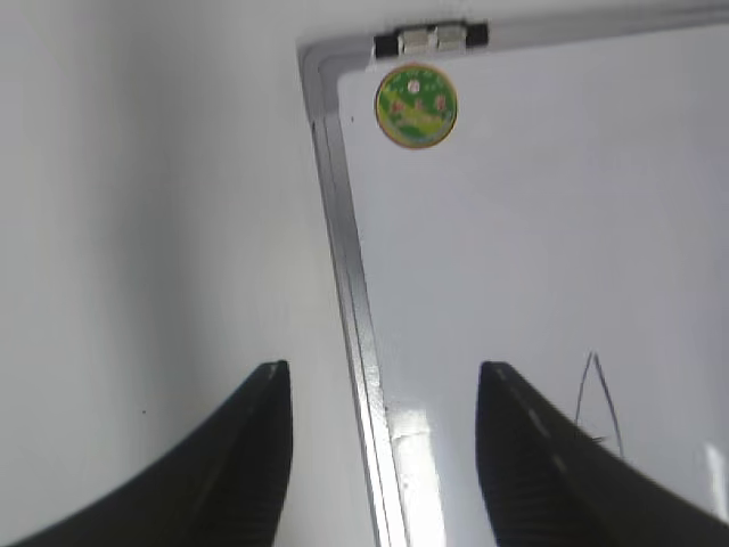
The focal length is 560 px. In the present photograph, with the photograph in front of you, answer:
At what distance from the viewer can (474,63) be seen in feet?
1.220

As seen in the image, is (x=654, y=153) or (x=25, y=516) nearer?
(x=25, y=516)

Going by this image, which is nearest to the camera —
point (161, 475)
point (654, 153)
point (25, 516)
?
point (161, 475)

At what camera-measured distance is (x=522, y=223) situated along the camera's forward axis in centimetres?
37.4

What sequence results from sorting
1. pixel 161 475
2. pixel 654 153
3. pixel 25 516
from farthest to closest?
pixel 654 153 → pixel 25 516 → pixel 161 475

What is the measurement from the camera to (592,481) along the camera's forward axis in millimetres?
74

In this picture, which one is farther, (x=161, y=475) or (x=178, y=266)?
(x=178, y=266)

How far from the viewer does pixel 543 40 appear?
0.377 metres

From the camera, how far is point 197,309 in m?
0.356

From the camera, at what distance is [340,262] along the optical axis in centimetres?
36.2

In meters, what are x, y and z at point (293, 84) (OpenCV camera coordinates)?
(-0.046, -0.110, 0.364)

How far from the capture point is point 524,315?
1.223ft

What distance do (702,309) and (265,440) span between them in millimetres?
380

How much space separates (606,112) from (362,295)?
0.206 metres

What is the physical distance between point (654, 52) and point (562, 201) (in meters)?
0.121

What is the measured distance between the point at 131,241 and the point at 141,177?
0.041m

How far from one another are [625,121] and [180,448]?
0.381 meters

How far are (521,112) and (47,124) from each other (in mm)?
302

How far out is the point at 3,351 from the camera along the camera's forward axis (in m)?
0.345

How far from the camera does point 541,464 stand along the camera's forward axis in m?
0.080

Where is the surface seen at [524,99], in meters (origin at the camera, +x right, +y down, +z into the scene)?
(0.107, -0.103, 0.375)

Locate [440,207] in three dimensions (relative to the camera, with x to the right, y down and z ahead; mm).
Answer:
(50, -31, 369)

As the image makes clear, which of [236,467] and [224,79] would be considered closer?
[236,467]
